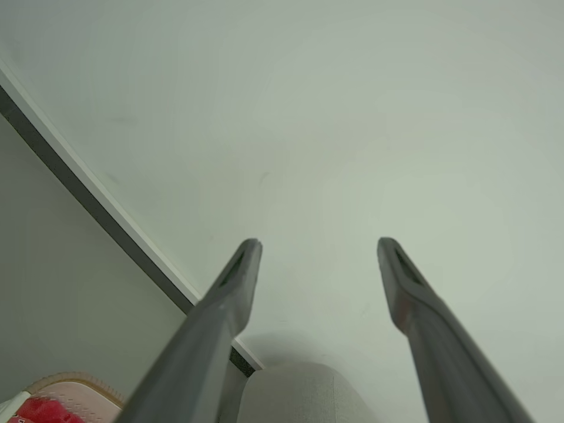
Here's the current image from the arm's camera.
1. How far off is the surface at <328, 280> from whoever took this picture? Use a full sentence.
The picture puts the surface at <328, 280> at a depth of 26.7 inches.
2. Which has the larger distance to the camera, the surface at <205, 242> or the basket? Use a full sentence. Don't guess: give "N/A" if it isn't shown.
When the surface at <205, 242> and the basket are compared by camera distance, the farther is the surface at <205, 242>.
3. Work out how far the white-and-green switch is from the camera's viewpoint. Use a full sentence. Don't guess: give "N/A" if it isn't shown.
N/A
